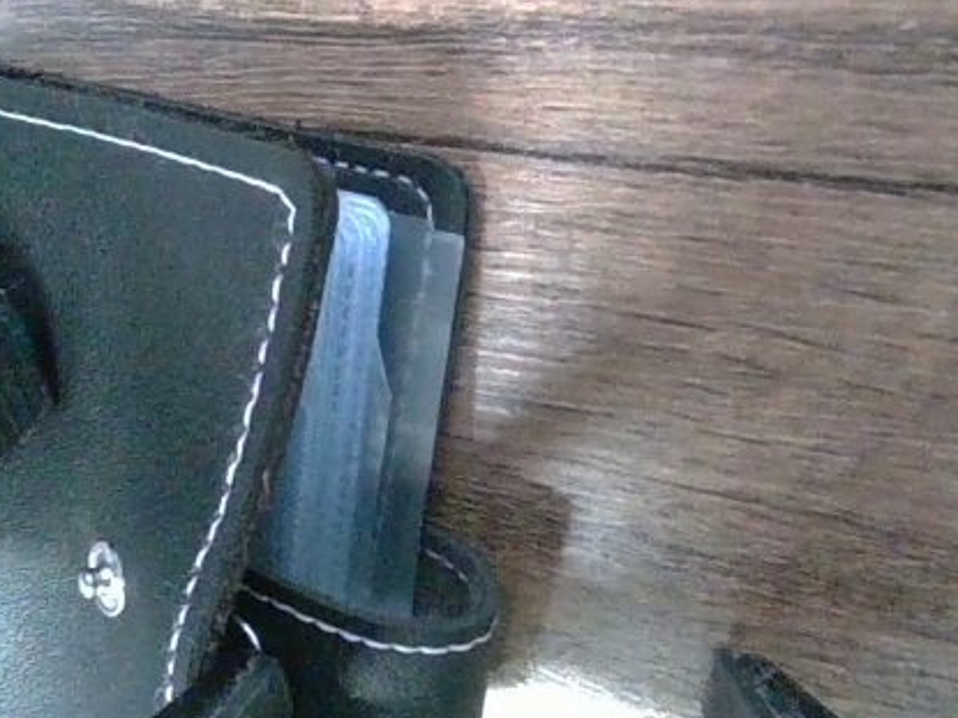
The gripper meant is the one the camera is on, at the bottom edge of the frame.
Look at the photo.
the strap near <386, 689> depth (from camera) - 0.091 meters
end effector to the silver snap near <100, 580> axial - 0.007 meters
shift to point the jaws at the silver snap near <100, 580> - 0.043 meters left, then 0.011 meters up
side shift to align with the strap near <386, 689> - 0.011 meters left
